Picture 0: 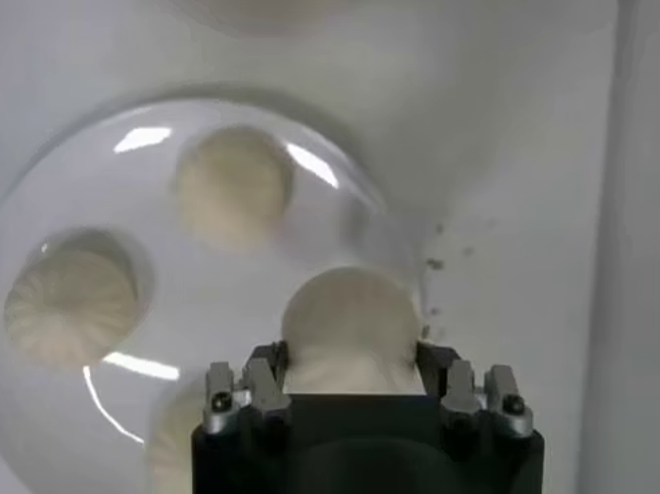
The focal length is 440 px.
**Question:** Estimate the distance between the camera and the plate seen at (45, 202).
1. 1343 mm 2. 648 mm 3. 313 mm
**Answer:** 3.

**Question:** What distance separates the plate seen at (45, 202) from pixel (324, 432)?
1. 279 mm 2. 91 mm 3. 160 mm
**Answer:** 1.

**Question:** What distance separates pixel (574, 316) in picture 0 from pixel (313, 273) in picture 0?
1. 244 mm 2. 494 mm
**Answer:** 1.

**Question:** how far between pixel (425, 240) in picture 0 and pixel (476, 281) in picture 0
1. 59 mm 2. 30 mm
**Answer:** 1.

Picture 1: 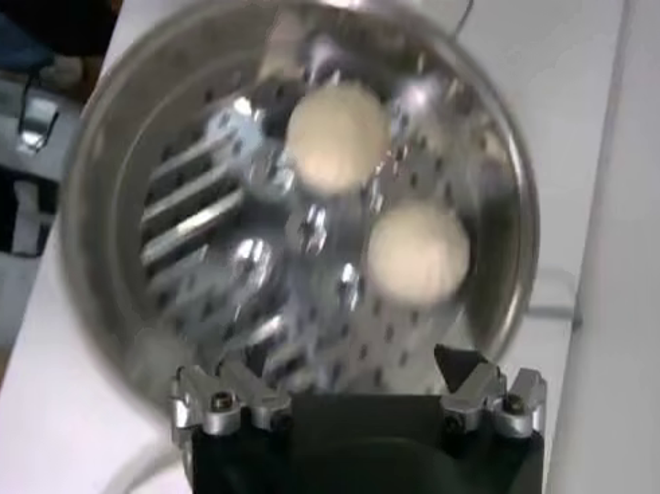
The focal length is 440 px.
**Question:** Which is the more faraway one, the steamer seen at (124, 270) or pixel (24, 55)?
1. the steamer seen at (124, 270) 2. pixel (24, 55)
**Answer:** 2.

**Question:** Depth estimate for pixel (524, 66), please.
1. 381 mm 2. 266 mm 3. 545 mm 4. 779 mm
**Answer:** 3.

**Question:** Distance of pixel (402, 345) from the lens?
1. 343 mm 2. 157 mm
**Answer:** 1.

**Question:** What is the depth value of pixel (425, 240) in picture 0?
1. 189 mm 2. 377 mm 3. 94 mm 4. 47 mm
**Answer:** 2.

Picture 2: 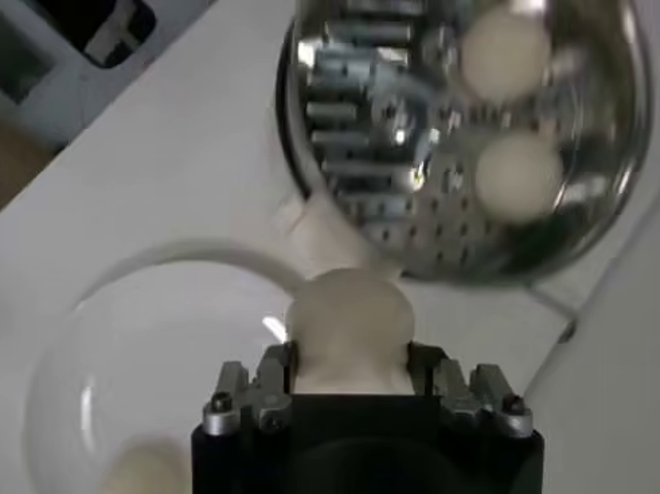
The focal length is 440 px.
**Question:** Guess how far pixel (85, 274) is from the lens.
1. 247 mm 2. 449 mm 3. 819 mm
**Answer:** 2.

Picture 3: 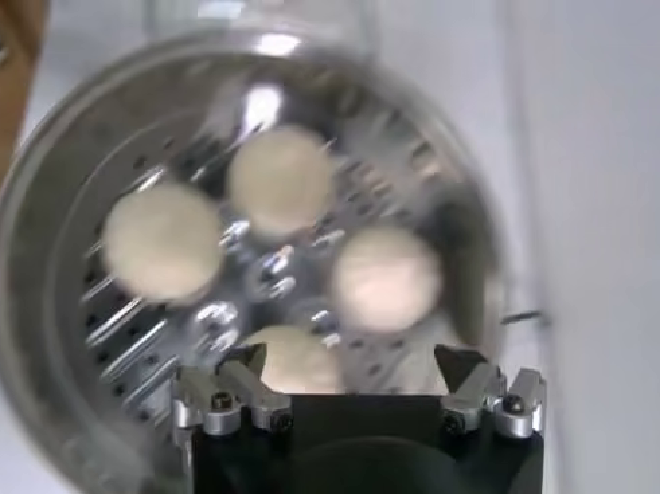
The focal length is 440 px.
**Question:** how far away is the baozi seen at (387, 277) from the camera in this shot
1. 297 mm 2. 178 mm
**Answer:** 1.

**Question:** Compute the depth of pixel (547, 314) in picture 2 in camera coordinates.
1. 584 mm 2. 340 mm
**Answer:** 1.

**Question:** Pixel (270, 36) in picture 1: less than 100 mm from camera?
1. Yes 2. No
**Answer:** 2.

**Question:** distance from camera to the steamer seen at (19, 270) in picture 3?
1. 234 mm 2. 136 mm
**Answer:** 1.

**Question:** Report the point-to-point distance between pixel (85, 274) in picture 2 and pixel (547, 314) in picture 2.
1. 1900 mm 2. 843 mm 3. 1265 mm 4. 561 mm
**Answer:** 4.

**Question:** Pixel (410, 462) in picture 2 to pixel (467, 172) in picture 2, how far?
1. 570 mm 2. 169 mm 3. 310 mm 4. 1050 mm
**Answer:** 3.

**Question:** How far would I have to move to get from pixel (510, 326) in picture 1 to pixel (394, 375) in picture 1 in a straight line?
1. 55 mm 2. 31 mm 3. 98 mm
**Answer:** 3.

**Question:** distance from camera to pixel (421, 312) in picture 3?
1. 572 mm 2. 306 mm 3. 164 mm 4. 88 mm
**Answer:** 2.

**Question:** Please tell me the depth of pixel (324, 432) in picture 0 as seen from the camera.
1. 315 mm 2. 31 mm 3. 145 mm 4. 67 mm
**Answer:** 3.

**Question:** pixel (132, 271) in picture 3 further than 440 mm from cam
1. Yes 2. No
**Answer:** 2.

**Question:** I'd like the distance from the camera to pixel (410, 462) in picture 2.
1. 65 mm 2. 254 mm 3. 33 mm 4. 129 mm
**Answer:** 4.

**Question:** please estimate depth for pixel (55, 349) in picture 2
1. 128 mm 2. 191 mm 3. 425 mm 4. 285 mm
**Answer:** 3.

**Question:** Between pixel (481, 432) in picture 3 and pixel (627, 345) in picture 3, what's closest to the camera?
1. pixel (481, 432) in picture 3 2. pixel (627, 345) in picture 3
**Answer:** 1.

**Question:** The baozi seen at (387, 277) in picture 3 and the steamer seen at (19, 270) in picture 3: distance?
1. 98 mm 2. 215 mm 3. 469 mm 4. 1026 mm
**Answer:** 2.

